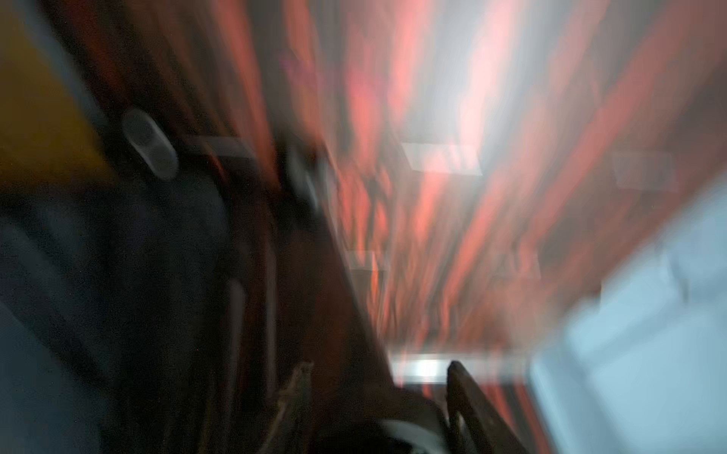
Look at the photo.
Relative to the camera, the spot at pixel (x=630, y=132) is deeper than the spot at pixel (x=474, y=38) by 76 millimetres.
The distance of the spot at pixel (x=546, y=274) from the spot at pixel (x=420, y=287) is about 266 millimetres.
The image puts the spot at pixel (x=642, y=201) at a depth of 420 millimetres.
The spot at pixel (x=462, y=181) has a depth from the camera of 378 millimetres.
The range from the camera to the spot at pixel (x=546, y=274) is 534 millimetres.
